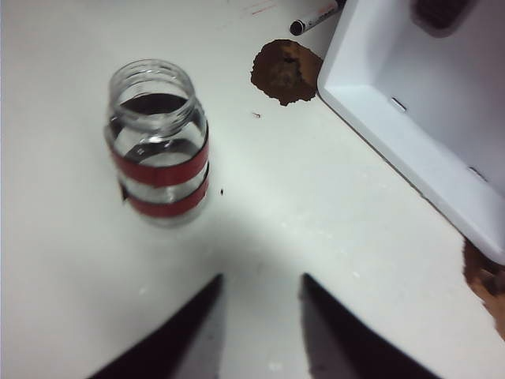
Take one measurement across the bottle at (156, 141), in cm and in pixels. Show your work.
Actual size: about 5.9 cm
Endpoints: (112, 155), (208, 127)
Size in pixels = sqrt((208 - 112)^2 + (155 - 127)^2) = 100 px
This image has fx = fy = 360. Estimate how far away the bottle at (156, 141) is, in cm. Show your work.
Depth = focal length * actual size / size in pixels = 360 * 5.9 / 100 = 21.2 cm
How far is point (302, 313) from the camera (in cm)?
8.0
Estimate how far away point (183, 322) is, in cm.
7.9
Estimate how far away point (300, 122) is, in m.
0.372
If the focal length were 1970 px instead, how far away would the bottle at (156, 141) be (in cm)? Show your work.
Depth = focal length * actual size / size in pixels = 1970 * 5.9 / 100 = 116.2 cm
